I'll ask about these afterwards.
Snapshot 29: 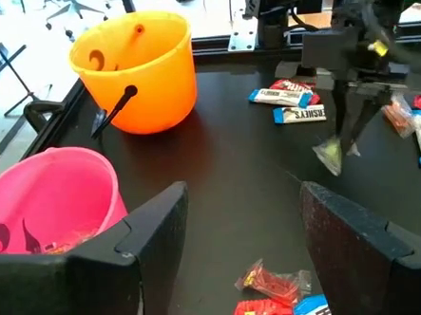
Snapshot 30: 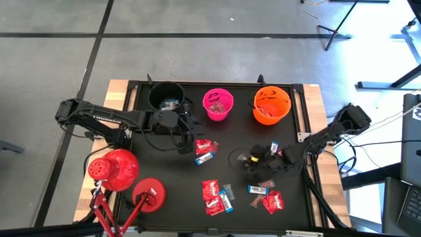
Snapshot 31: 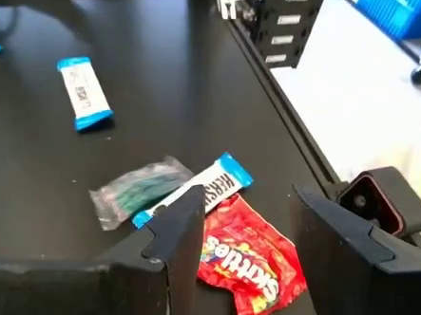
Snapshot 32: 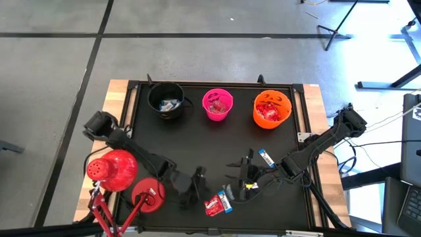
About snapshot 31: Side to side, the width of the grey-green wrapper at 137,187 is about 3.0 cm.
